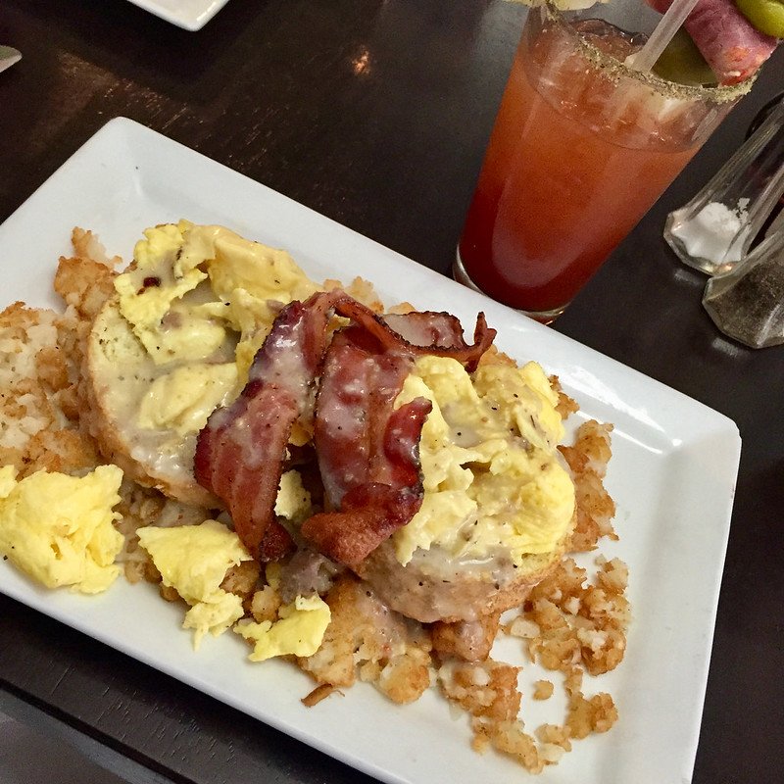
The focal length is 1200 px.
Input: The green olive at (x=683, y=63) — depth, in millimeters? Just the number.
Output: 425
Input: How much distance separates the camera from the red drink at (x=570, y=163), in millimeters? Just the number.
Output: 465
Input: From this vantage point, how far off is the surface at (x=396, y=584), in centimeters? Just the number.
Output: 41
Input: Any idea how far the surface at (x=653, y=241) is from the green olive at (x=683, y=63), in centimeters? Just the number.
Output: 20
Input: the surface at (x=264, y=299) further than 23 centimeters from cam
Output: Yes
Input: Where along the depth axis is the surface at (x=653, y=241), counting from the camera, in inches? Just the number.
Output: 24
